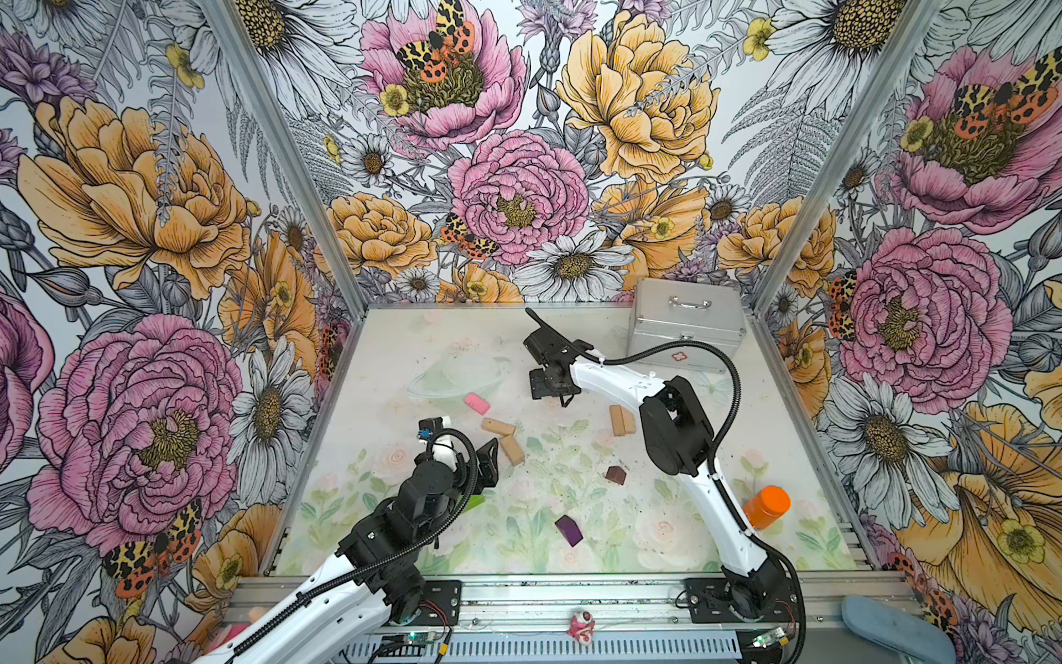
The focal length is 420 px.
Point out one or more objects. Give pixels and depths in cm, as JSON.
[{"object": "pink wood block", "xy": [480, 405], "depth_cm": 101.4}, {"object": "grey blue cushion pad", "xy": [884, 624], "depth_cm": 71.0}, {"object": "dark brown wood block", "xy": [615, 473], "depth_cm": 89.8}, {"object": "purple wood block", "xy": [568, 528], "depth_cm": 83.0}]
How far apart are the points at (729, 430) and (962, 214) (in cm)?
53.2
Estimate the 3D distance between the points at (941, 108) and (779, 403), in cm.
64.2
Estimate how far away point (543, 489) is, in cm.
89.5
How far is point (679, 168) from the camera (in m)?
0.962
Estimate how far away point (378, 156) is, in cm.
94.1
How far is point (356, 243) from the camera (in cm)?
111.2
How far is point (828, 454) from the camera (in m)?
0.990
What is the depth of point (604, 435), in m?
0.974
